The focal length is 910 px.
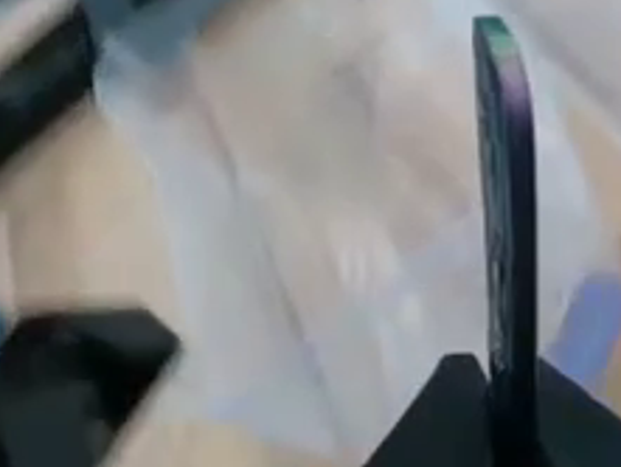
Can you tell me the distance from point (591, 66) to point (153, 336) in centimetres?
22.1

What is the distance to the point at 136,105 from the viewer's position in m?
0.528

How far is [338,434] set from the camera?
0.326m

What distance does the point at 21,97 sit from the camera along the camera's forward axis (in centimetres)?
55.8

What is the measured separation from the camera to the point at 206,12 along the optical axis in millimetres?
533

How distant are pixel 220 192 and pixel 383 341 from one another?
0.456ft

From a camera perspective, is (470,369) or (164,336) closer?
(470,369)

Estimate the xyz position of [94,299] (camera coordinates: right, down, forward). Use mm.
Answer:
(-103, 32, 454)

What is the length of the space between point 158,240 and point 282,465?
153 mm

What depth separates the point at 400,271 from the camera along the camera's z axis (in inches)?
13.70

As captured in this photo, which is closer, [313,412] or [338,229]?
[313,412]

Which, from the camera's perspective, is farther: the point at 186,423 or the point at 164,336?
the point at 186,423

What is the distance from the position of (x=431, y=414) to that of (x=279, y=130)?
14.17 inches

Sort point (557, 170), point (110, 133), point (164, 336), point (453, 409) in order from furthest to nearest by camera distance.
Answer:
1. point (110, 133)
2. point (557, 170)
3. point (164, 336)
4. point (453, 409)

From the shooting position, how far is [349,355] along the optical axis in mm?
342

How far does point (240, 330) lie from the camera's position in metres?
0.383

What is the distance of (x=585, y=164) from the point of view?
0.322 m

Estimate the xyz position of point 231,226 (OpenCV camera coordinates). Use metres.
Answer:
(-0.034, -0.003, 0.421)

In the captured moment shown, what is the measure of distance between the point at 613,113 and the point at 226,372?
183mm

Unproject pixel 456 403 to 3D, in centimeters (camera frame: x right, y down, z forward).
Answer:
(1.5, 1.7, 8.8)

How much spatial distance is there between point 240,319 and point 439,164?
0.346ft

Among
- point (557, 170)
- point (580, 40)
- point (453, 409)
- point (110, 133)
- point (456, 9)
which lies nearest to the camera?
point (453, 409)

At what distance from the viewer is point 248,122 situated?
456 mm
